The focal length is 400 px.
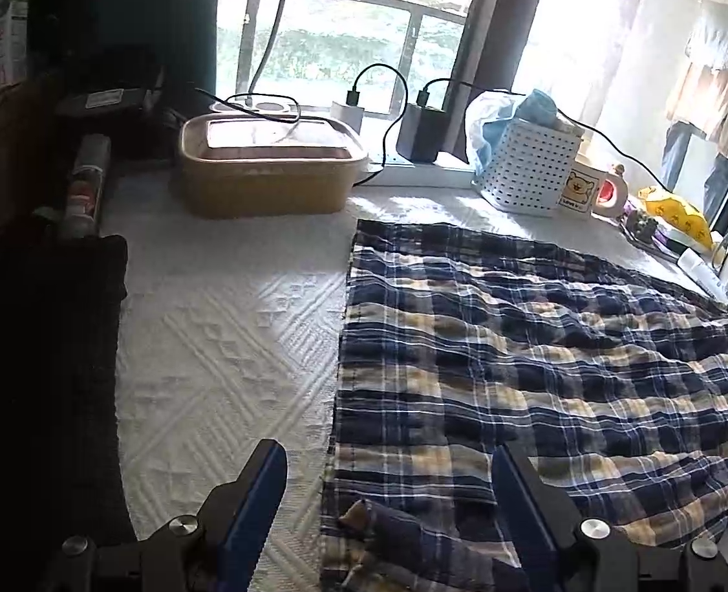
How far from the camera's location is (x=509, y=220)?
0.424 metres

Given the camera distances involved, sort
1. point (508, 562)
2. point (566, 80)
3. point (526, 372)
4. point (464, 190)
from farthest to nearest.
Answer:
point (566, 80) > point (464, 190) > point (526, 372) > point (508, 562)

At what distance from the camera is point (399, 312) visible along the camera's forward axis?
0.723 feet

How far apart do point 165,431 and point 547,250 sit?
0.303 m

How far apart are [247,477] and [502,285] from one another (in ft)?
0.760

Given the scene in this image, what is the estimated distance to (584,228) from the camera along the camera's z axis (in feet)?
1.513

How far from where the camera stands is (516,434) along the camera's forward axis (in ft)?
0.557

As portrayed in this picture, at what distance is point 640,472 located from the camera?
15.2 centimetres

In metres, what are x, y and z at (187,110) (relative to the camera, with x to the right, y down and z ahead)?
(-0.179, -0.192, 0.343)

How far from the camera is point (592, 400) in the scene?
199mm

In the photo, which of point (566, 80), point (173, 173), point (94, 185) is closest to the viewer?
point (94, 185)

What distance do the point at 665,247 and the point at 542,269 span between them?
34.7 cm

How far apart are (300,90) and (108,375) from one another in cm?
193.6

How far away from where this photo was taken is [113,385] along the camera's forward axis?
0.497ft

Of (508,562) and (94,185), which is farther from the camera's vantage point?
(94,185)

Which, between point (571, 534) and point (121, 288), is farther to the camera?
point (121, 288)

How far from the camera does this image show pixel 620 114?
1699 mm

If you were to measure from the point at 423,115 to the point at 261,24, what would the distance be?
5.265 ft

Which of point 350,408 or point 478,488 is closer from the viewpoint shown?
point 478,488

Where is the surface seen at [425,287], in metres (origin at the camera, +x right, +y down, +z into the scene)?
(0.039, -0.006, 0.249)

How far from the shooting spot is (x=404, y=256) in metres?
0.289

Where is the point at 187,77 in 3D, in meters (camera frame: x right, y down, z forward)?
(-0.181, -0.228, 0.335)

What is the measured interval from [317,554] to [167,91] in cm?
38.6
